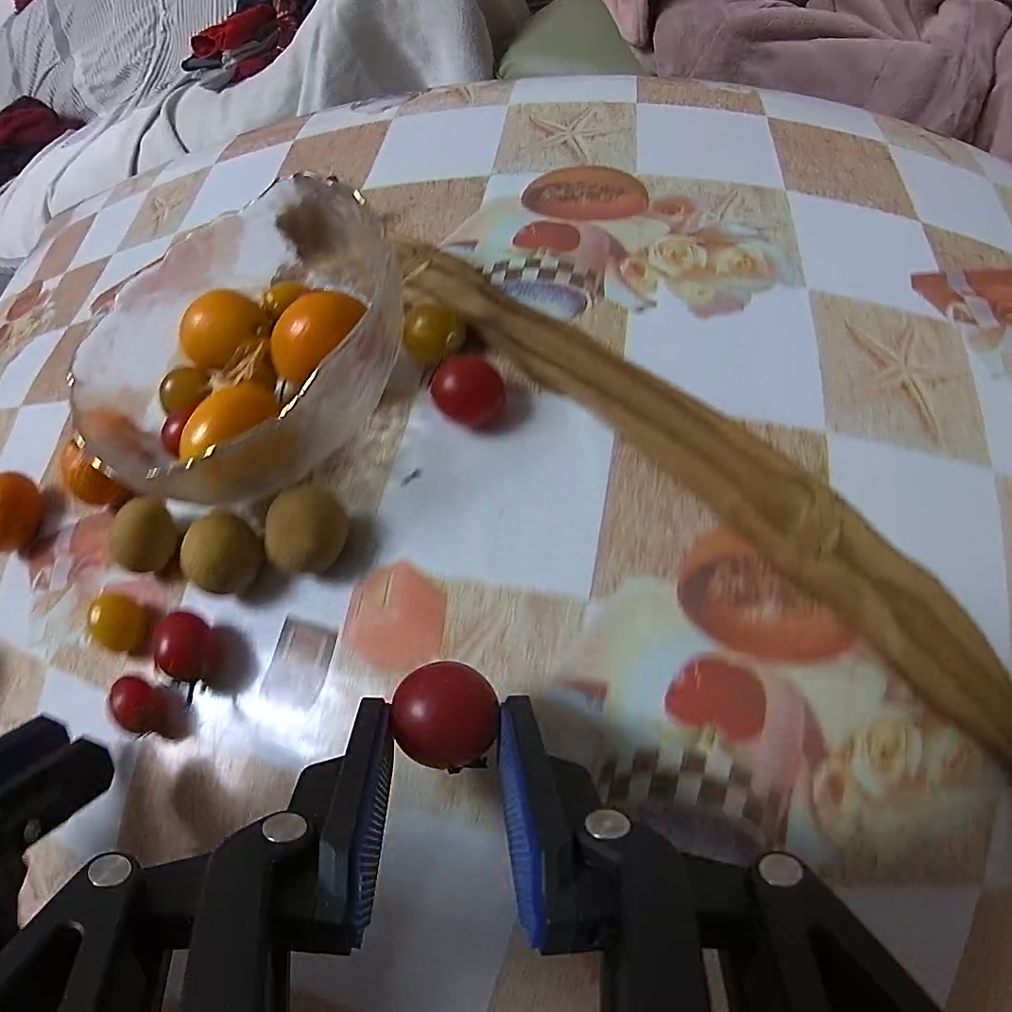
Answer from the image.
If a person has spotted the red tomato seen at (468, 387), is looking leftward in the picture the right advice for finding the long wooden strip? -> no
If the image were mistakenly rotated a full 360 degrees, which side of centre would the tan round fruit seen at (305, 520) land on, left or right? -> left
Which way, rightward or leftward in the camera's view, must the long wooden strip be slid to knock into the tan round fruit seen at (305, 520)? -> leftward
